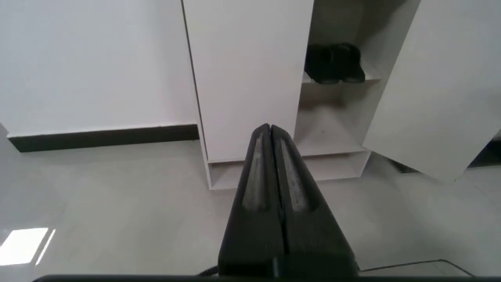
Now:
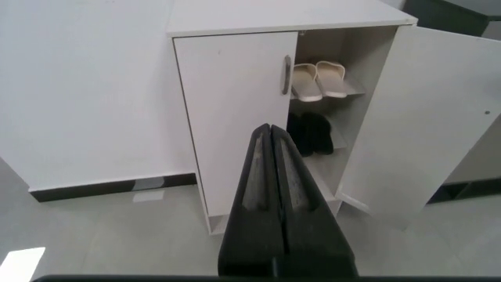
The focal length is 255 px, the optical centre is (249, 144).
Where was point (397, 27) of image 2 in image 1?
out of view
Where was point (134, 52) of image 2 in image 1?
out of view
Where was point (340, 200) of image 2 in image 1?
[368, 150]
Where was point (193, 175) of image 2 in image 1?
[195, 126]
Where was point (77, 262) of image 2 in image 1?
[55, 215]
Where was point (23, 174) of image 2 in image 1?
[1, 113]
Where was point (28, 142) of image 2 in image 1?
[3, 68]
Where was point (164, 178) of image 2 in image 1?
[162, 130]
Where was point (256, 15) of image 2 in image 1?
out of view
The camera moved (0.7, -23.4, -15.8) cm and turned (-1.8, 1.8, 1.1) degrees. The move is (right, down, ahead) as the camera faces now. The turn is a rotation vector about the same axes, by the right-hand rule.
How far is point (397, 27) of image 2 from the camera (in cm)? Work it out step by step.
In image 1: out of view, so can't triangulate
Depth ≈ 61.9 cm
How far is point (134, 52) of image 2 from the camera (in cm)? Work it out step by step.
In image 1: out of view, so can't triangulate
Depth ≈ 74.4 cm
